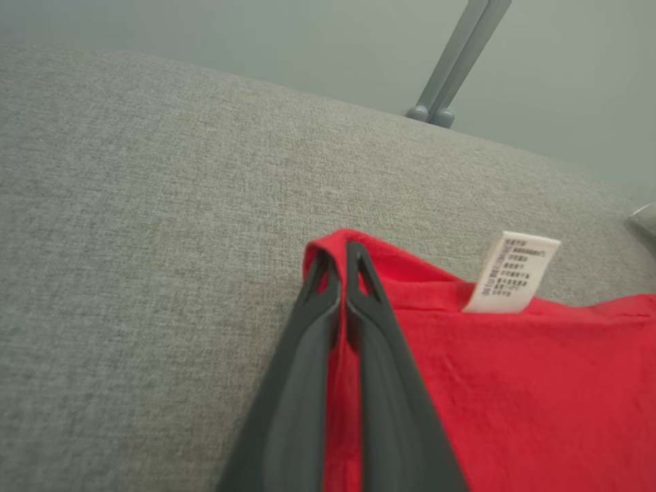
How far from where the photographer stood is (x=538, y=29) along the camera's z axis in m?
0.471

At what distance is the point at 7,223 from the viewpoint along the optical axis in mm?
109

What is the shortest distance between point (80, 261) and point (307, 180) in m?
0.098

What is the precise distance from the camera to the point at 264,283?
12.3cm

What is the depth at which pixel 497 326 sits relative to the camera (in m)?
0.138

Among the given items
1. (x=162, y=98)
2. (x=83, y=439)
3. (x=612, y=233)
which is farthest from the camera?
(x=612, y=233)

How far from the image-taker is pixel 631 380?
5.54 inches

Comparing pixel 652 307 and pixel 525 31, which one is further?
pixel 525 31

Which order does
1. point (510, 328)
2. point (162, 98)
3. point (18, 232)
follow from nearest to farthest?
point (18, 232)
point (510, 328)
point (162, 98)

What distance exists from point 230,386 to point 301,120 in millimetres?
156

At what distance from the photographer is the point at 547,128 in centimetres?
61.1

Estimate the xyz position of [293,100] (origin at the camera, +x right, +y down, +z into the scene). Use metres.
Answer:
(-0.023, -0.095, 0.215)

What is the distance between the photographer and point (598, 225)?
223 millimetres

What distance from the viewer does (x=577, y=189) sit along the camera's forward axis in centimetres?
24.9

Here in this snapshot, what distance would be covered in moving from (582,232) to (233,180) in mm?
217

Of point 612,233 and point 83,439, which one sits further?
point 612,233

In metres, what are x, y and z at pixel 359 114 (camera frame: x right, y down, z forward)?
(0.021, -0.090, 0.228)

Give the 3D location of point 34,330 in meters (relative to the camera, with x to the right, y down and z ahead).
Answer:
(-0.083, 0.024, 0.093)

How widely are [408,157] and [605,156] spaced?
716 millimetres

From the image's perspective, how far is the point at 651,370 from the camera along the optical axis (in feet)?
0.480

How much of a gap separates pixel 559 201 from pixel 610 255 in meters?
0.047

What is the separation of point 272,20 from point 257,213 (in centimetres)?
38.7

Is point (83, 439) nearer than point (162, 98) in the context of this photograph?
Yes
